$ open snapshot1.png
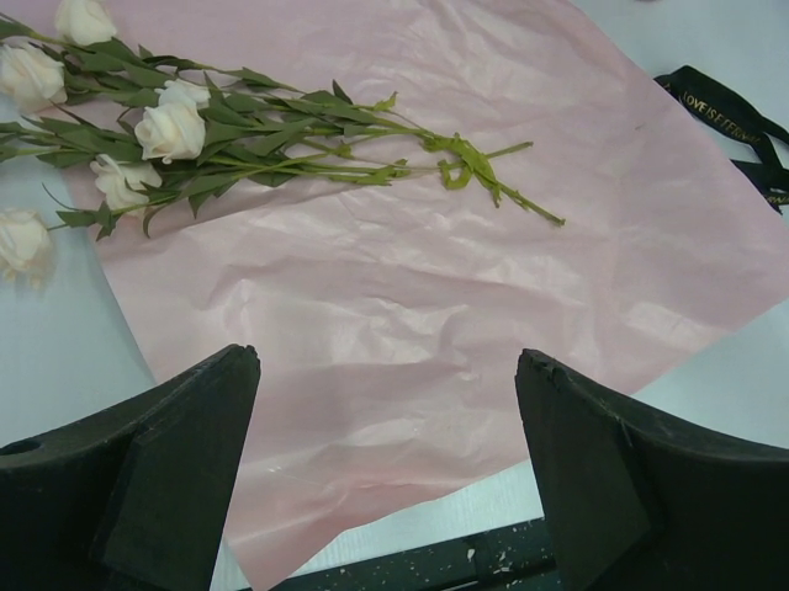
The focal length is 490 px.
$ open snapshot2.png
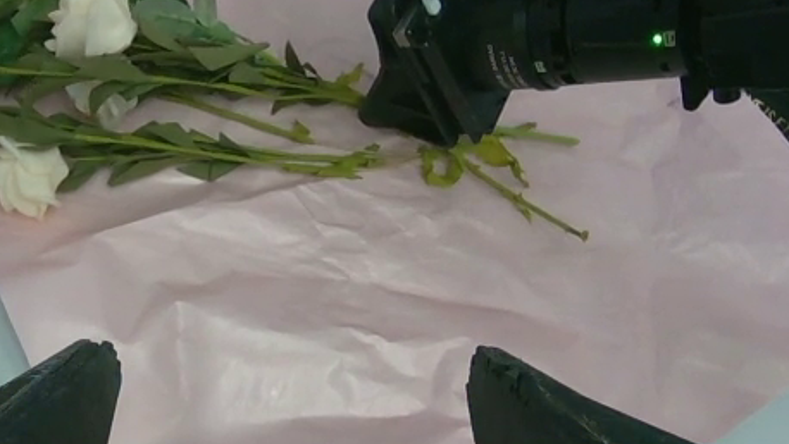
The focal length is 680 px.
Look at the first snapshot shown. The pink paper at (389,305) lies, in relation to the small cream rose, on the right side of it in the image.
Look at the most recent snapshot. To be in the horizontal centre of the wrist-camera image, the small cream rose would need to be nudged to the right.
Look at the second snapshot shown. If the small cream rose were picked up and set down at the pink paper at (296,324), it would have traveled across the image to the right.
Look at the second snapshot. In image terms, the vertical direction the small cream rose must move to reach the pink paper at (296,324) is down.
